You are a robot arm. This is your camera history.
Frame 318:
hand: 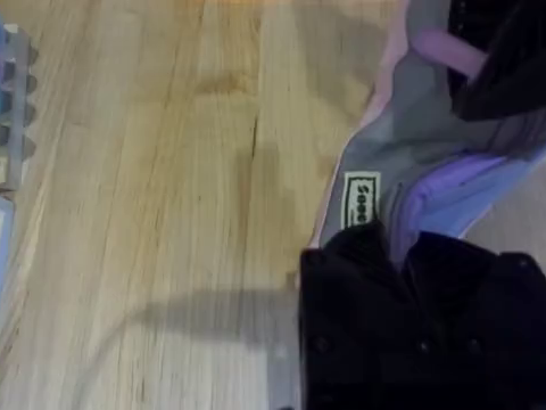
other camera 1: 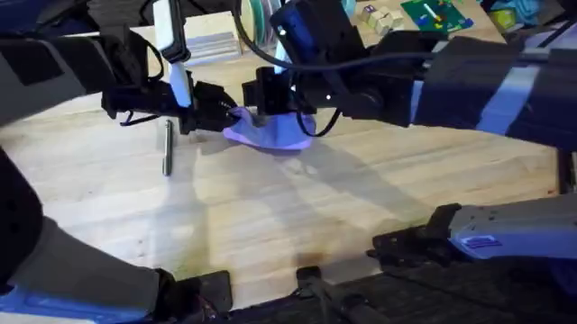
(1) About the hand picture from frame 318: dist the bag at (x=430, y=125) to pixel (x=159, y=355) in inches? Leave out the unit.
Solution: 7.8
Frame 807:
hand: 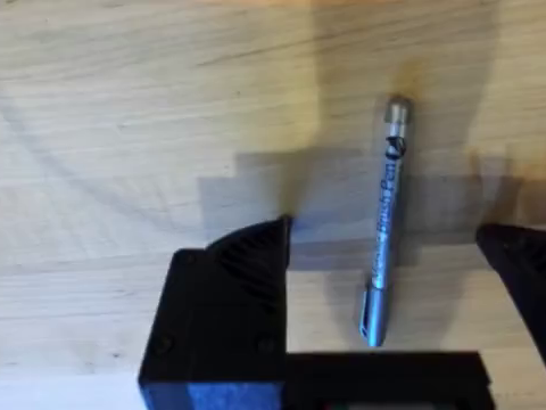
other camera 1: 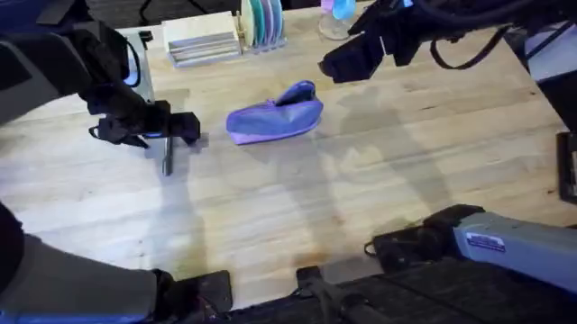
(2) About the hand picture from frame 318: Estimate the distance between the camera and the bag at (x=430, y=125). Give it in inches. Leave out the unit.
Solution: 7.0
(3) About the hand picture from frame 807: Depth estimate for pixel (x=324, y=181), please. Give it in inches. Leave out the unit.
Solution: 7.7
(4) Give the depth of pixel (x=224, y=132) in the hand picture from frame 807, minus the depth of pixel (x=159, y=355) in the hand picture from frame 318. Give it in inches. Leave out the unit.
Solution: -2.5
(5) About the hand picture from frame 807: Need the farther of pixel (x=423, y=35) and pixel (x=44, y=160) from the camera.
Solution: pixel (x=44, y=160)
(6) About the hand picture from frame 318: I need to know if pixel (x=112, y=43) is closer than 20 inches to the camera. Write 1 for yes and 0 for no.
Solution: 1
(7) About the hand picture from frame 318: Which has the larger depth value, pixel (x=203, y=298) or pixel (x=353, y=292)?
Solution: pixel (x=203, y=298)
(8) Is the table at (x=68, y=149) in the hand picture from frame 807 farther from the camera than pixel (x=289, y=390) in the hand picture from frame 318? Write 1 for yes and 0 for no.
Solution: 0
